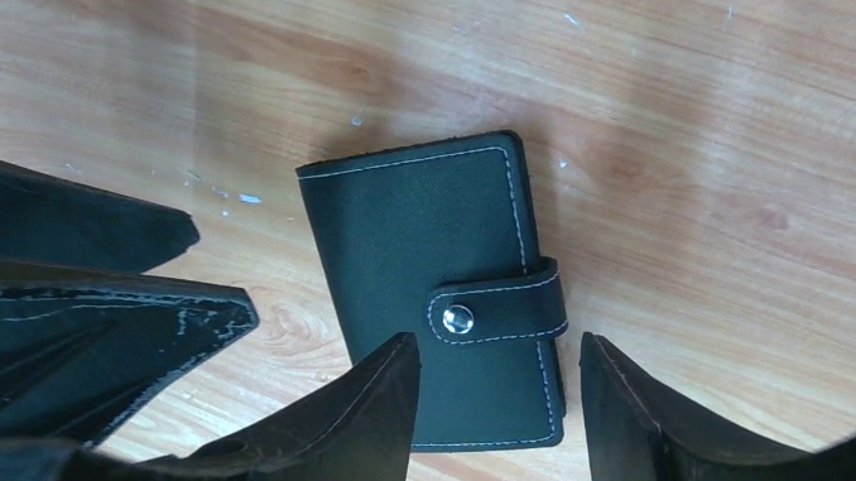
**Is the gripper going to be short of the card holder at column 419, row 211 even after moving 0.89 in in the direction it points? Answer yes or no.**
Yes

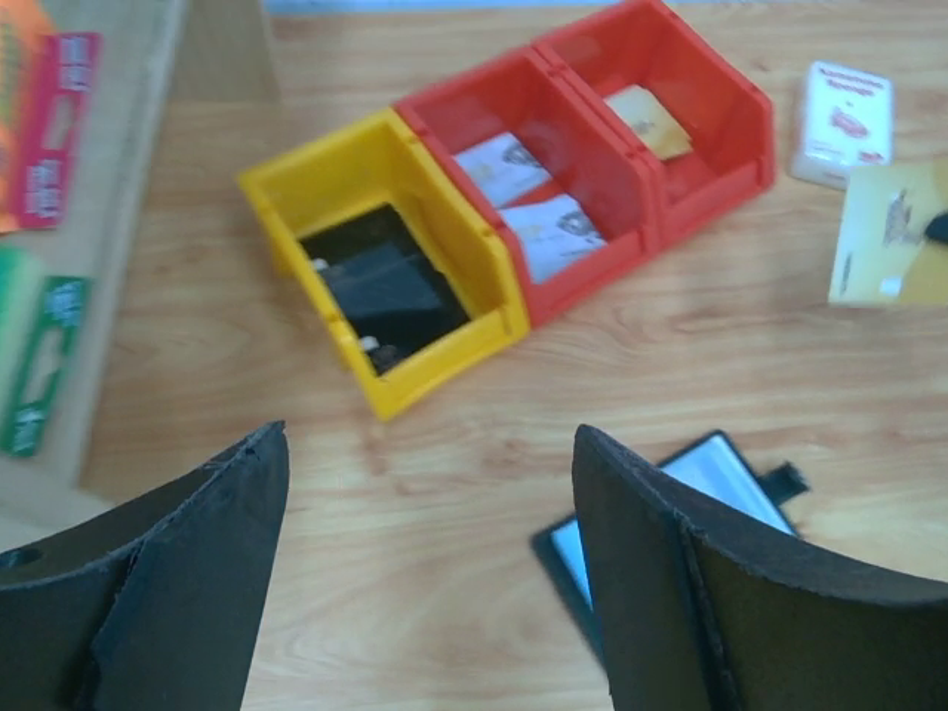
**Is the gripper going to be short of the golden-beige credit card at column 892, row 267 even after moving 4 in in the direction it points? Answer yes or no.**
Yes

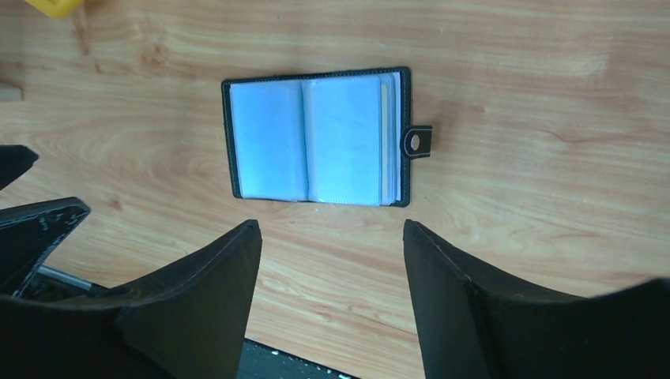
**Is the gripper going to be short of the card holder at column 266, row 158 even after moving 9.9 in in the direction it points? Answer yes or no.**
No

